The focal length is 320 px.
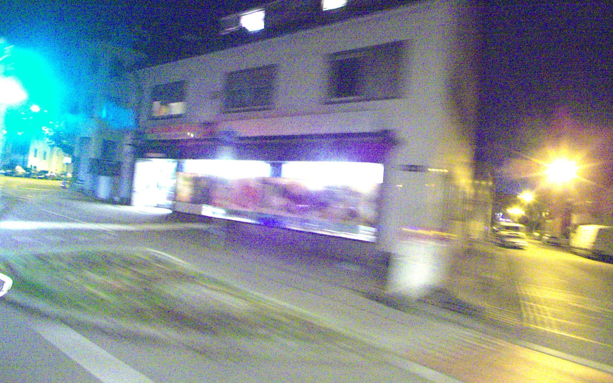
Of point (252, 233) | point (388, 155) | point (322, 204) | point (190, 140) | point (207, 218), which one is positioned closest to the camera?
point (388, 155)

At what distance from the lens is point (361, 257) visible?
920cm

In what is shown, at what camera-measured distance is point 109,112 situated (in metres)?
22.6

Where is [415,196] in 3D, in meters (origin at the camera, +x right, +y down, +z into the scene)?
(3.04, -0.10, 8.91)

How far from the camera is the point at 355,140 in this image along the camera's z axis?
909 centimetres

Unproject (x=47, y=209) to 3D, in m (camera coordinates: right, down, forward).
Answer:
(-8.82, 0.32, 10.68)

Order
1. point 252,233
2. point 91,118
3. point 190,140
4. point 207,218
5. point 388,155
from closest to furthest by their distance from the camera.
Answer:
point 388,155 < point 252,233 < point 207,218 < point 190,140 < point 91,118

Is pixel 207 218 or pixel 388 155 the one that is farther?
pixel 207 218

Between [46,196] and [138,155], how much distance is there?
5091 millimetres

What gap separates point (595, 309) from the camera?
23.1 feet

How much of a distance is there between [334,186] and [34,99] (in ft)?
44.5

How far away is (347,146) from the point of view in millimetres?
9582

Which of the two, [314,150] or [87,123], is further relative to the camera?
[87,123]

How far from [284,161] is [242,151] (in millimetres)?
2025

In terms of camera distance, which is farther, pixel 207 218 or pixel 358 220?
pixel 207 218

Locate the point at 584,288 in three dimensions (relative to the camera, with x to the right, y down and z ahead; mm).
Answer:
(8576, 2634, 9756)

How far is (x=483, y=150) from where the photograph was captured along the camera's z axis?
29.2 feet

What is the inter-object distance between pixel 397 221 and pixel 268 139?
218 inches

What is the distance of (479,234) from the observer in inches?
1620

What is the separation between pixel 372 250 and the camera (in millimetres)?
8998

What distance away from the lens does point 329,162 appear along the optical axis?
1021cm

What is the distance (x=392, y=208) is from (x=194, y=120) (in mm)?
9641

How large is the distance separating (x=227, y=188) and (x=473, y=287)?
28.9 feet
